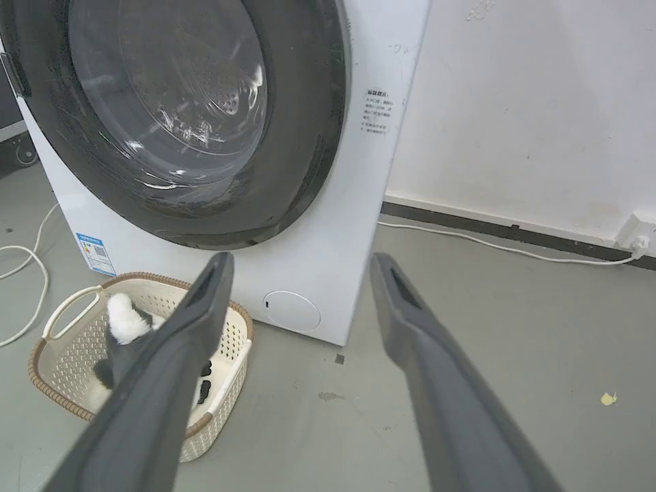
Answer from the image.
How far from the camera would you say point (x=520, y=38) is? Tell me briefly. About 0.731 m.
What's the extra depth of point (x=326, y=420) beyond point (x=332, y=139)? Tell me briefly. 0.218 m.
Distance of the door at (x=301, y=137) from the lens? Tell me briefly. Estimated at 0.372 m.
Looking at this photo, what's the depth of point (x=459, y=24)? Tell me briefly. 0.738 m from the camera.
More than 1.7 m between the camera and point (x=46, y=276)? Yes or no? no
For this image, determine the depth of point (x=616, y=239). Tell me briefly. 0.953 m or so.
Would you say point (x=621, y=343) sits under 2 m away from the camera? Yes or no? yes
